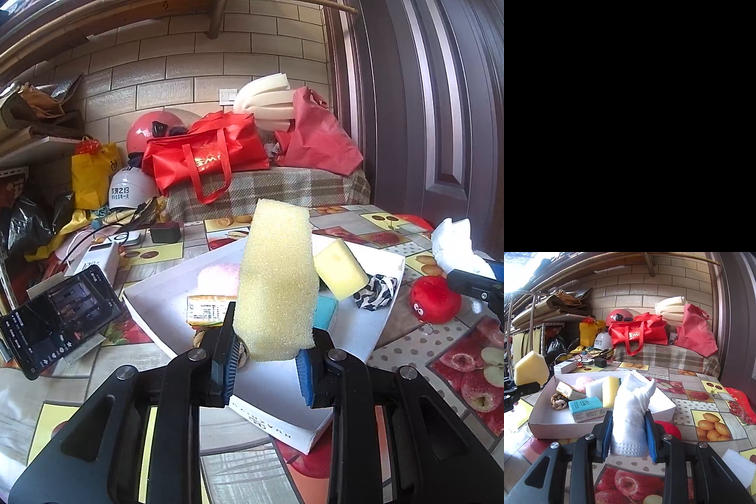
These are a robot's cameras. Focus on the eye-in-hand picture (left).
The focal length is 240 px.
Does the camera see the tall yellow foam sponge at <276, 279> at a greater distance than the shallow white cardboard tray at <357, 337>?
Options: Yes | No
No
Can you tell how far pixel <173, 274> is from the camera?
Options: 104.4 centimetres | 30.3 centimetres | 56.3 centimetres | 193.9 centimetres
30.3 centimetres
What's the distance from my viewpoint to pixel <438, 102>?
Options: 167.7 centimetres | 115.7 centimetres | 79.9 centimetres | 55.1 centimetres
55.1 centimetres
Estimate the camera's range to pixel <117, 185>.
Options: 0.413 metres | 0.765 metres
0.765 metres
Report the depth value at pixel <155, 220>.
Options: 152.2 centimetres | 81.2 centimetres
81.2 centimetres
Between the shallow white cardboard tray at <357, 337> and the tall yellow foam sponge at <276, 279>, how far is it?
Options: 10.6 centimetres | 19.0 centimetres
19.0 centimetres
